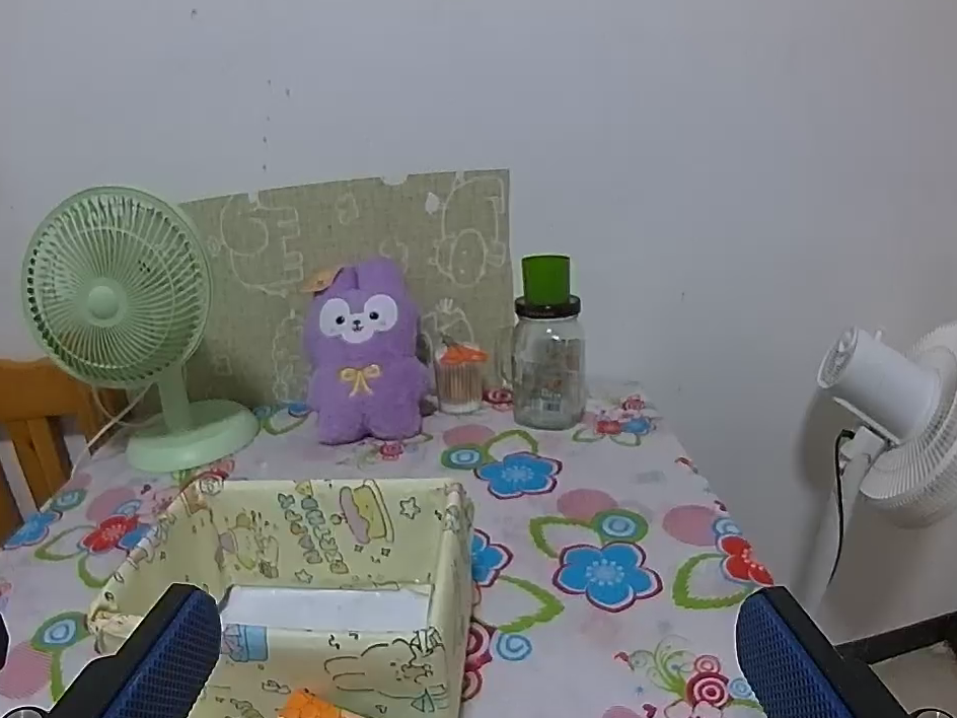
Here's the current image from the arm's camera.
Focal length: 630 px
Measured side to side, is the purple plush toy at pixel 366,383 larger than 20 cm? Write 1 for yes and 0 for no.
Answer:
0
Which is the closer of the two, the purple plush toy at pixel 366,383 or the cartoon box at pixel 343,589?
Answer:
Looks like the cartoon box.
